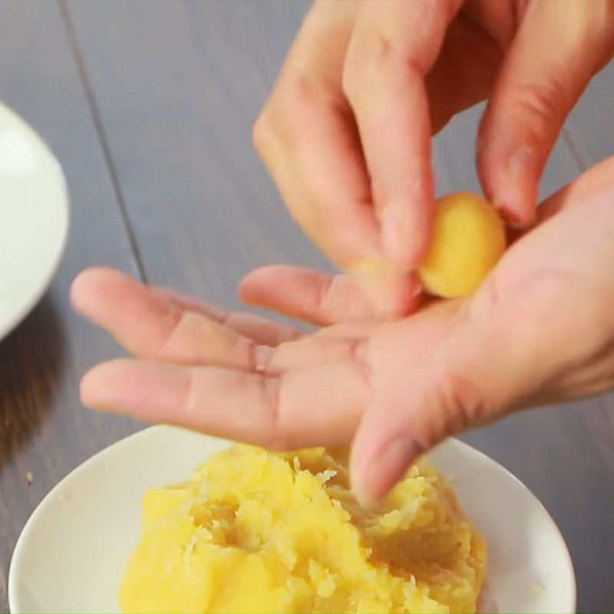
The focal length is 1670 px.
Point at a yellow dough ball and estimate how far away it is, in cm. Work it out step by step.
Location: (462, 245)
Opposite edges: (442, 297), (480, 197)
Size in the image = √((480 − 442)² + (297 − 197)²) = 107 px
Physical size ≈ 2.8 cm
Distance = focal length × physical size / size in the image = 1670 × 2.8 / 107 = 43.7 cm
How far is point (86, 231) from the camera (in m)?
0.591
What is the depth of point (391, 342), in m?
0.419
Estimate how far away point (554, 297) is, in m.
0.387
